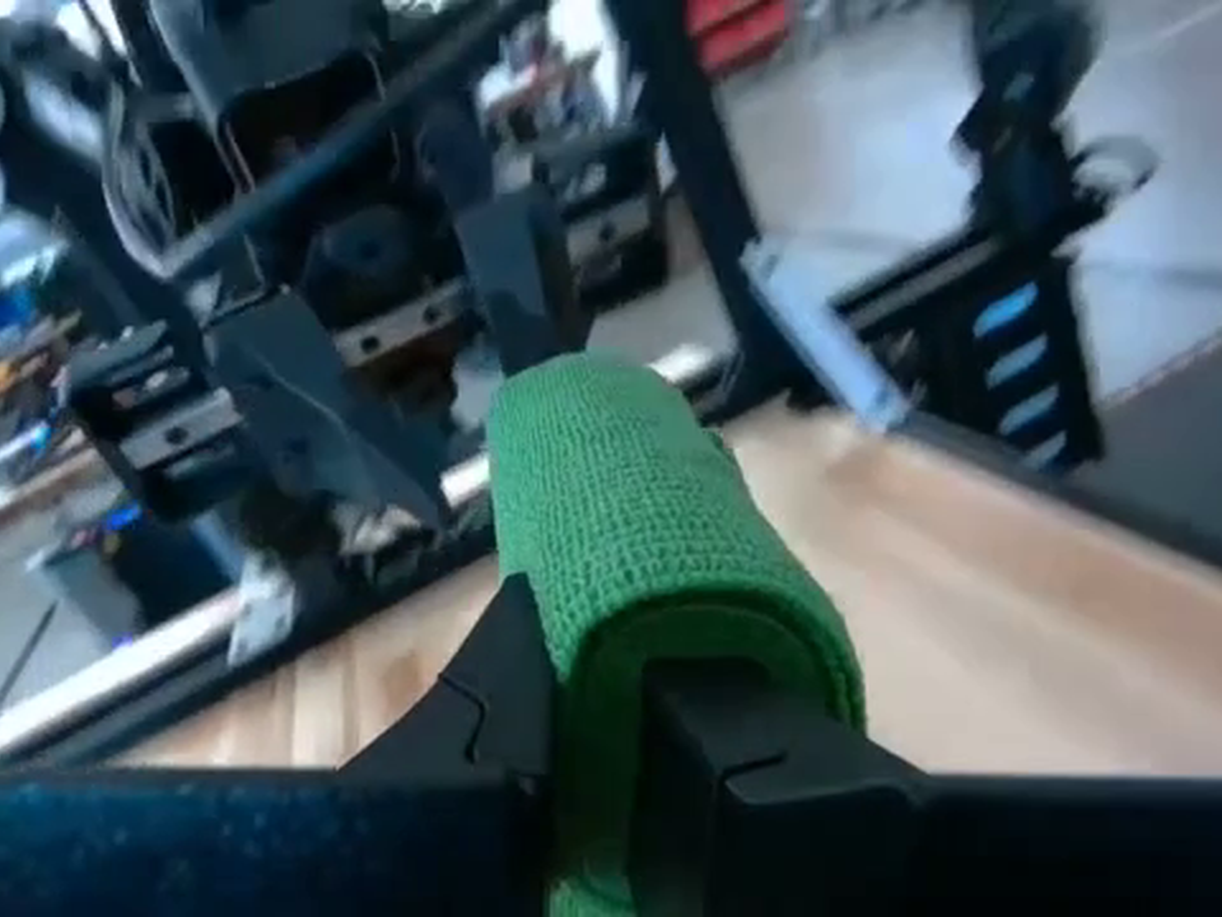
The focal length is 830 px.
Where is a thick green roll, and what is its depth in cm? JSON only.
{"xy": [637, 536], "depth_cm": 8.6}
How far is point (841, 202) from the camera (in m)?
3.324
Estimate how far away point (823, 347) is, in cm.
52.9
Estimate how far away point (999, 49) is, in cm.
55.7
